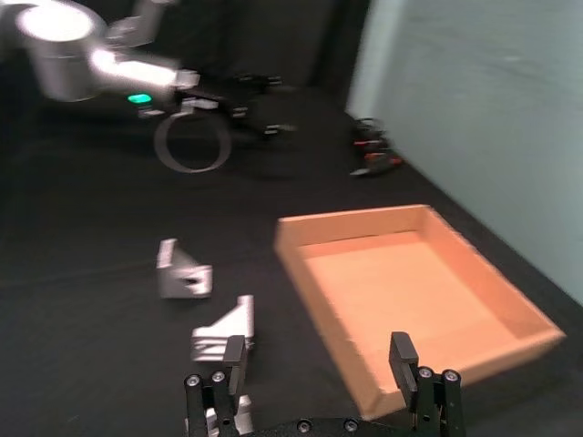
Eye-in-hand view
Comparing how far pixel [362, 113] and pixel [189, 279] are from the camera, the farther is pixel [362, 113].
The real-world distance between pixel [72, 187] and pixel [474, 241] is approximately fifty-one centimetres.
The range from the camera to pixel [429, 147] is ninety-eight centimetres.
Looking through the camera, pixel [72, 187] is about forty-one centimetres away.
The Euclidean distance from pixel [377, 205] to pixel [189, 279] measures thirty centimetres.
